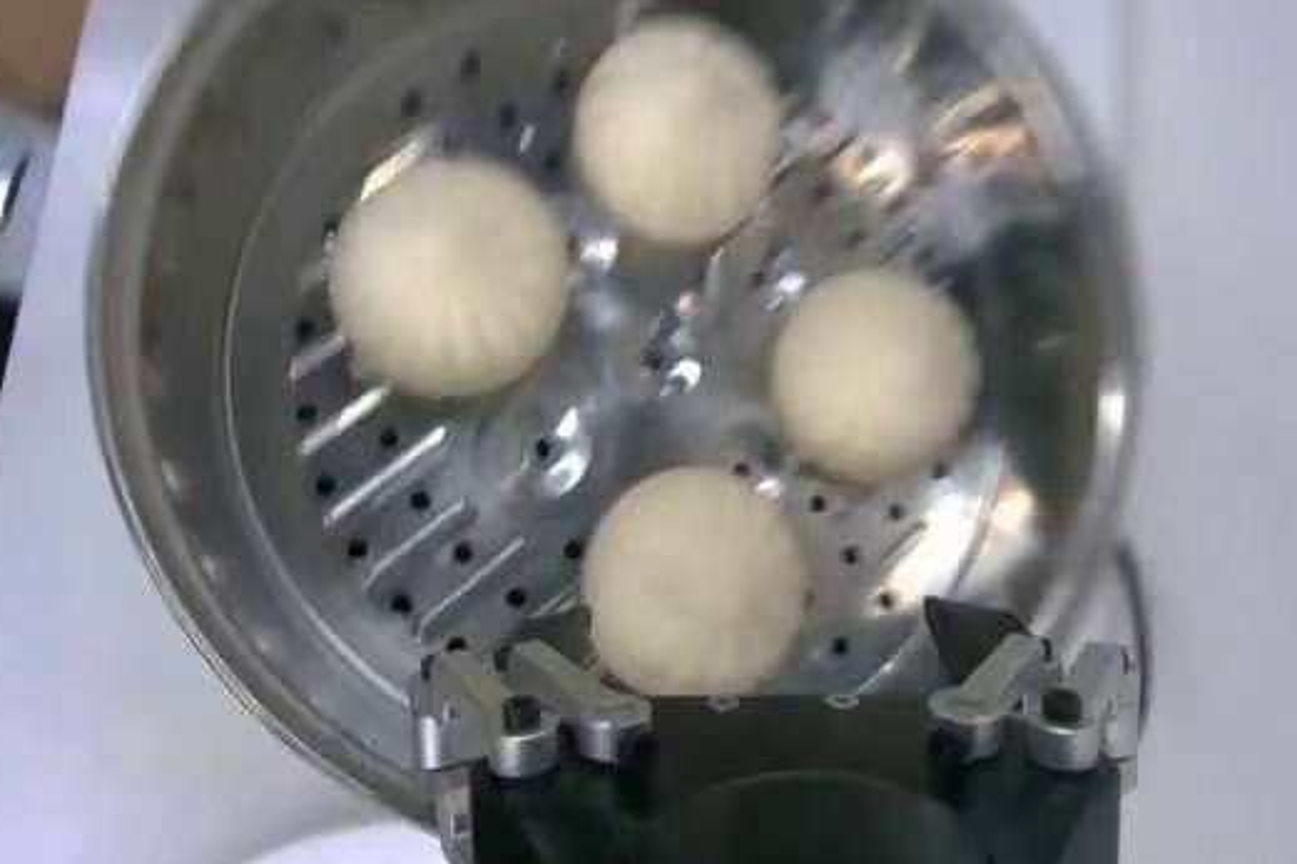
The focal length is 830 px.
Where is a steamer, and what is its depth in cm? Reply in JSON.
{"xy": [160, 456], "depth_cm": 20.3}
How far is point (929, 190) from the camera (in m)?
0.312
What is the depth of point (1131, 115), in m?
0.523
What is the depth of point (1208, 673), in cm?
48.9
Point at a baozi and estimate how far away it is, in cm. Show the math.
Pixel: (449, 272)
Edges: (329, 276), (568, 276)
Apparent span = 568 - 329 = 239 px
Physical span ≈ 7.3 cm
Distance from the camera = focal length × physical span / apparent span = 830 × 7.3 / 239 = 25.4 cm
